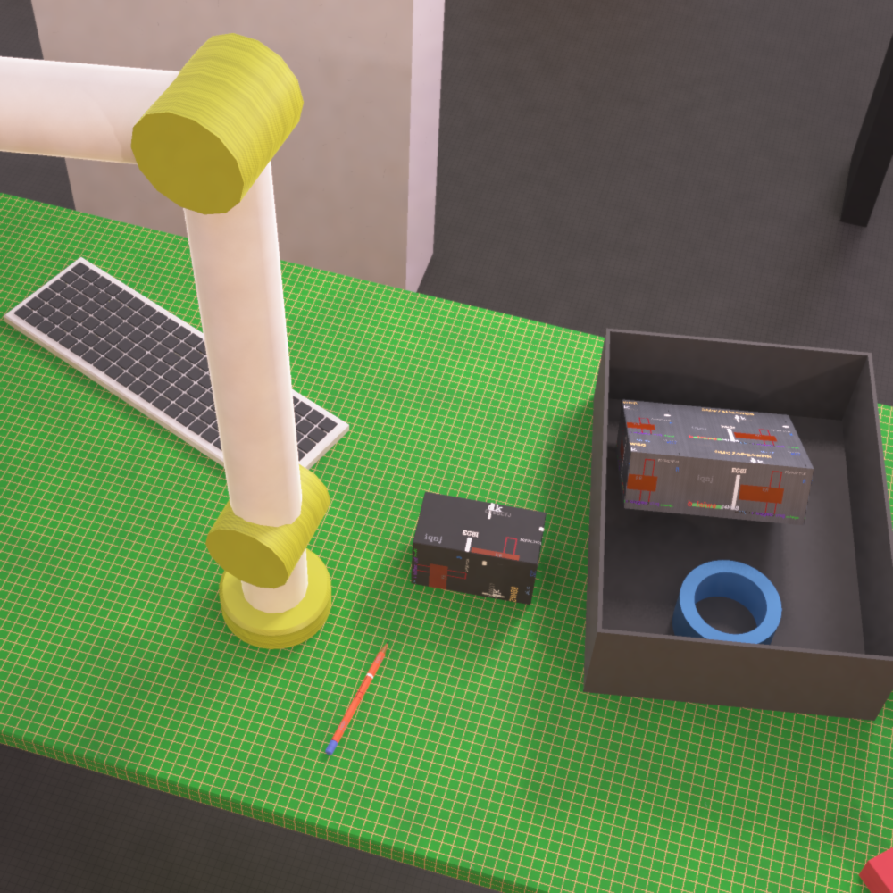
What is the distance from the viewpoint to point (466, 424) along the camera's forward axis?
1.733 metres

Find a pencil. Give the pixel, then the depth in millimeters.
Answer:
(356, 701), 1496 millimeters

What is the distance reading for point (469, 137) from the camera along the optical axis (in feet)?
11.127

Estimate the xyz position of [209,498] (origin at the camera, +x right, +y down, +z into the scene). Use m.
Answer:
(-0.265, 0.058, 1.652)

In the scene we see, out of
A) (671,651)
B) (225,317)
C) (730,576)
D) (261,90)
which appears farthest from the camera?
(730,576)

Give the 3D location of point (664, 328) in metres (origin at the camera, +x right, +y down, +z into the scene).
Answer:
(0.451, -0.244, 3.049)

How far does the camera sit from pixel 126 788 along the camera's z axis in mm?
2379

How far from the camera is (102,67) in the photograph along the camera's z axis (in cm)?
107.2

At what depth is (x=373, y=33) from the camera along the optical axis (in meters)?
2.500

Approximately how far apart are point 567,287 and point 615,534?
1533 millimetres

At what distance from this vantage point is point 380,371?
70.00 inches

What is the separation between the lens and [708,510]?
5.102 ft

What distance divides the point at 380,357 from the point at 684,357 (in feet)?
1.201

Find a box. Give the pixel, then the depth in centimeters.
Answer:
(712, 463), 153.6 centimeters

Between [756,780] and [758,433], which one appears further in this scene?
[758,433]

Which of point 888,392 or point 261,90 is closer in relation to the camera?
point 261,90

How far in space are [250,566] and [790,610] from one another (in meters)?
0.585

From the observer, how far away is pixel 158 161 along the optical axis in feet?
3.433

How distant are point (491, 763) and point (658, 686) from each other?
18.7cm
